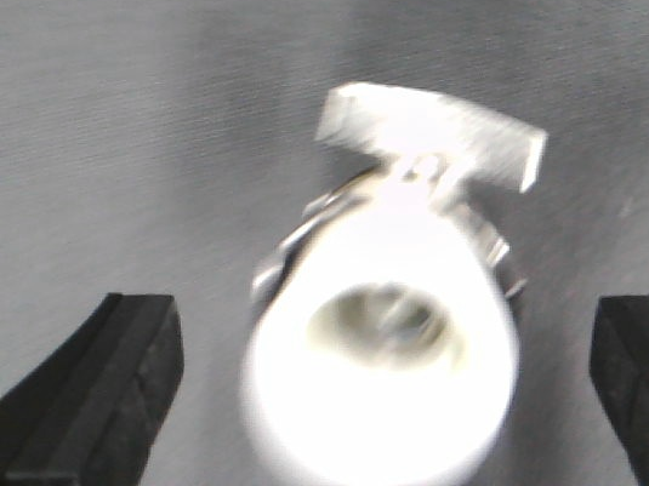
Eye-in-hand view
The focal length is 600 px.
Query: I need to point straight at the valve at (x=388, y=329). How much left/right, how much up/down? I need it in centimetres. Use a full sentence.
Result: To aim the arm at the valve at (x=388, y=329), jog it 0.1 centimeters to the right and 3.8 centimeters down.
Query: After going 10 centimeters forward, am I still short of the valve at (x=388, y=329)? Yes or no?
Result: No.
